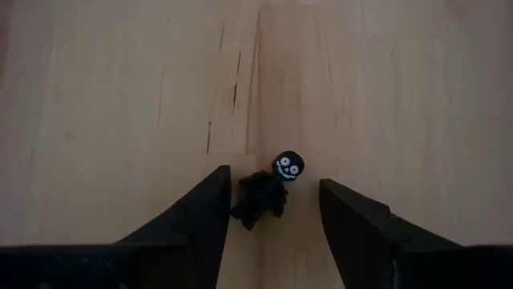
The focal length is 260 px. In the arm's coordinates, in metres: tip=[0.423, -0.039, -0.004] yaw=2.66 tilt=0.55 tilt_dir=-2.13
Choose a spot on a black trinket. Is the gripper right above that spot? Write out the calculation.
Black trinket: pixel (268, 193)
Spot straight below the gripper: (282, 192)
Error right in the image ≈ -0.008 m
Error up in the image ≈ -0.001 m
Image right, in the arm's axes = (cos(yaw), sin(yaw)) = (cos(2.66), sin(2.66)) = (-0.886, 0.463)
Image up, in the arm's axes = (-sin(yaw), cos(yaw)) = (-0.463, -0.886)
Move = error right × image right + error up × image up = -0.008 × (-0.886, 0.463) + (-0.001) × (-0.463, -0.886) = (0.008, -0.003) m
New position = tip + move = (0.423, -0.039) + (0.008, -0.003) = (0.431, -0.042) m
Length of the move = √(0.008² + (-0.003)²) = 0.009 m
Lined up (within 0.02 m)? 0.009 < 0.02, so yes
